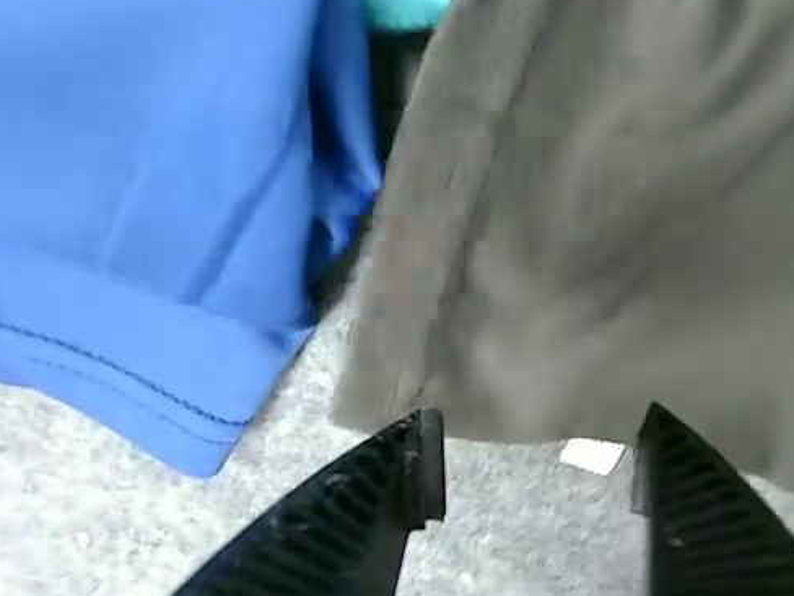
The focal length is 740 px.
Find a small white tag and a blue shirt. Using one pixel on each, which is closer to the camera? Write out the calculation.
Small white tag: pixel (593, 456), depth ≈ 19.0 cm
Blue shirt: pixel (173, 160), depth ≈ 11.8 cm
Depths: 11.8 < 19.0
Closer: blue shirt
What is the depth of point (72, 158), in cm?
11.8
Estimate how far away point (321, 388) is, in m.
0.18
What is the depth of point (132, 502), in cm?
19.8
